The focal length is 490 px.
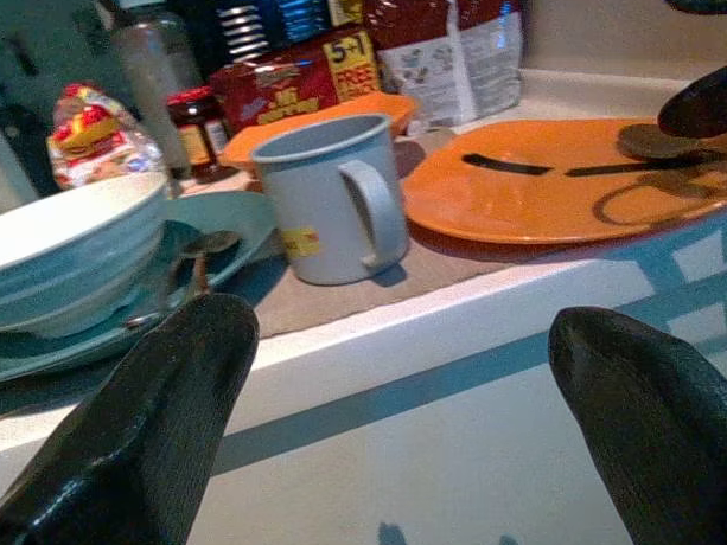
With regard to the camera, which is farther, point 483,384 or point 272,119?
point 272,119

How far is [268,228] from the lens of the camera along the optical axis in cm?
30.0

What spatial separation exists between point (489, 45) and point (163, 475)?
55.1 cm

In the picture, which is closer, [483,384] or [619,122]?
[483,384]

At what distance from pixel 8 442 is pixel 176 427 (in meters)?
0.220

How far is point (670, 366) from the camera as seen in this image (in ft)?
0.224

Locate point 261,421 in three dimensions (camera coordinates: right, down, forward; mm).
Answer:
(-51, 75, 240)

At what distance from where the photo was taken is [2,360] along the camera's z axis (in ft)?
0.840

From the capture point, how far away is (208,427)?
0.260ft

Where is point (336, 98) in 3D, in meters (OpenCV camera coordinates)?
(-0.029, -0.188, 0.524)

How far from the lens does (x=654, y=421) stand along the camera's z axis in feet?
0.223

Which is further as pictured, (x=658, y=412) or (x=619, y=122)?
(x=619, y=122)

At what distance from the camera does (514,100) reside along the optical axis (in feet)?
1.799

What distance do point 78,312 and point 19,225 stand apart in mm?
127

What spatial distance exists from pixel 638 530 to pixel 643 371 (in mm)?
25

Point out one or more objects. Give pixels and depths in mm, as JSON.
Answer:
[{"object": "mug", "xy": [331, 199], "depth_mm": 246}]

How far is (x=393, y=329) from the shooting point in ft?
0.772

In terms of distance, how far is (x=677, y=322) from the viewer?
0.289 metres
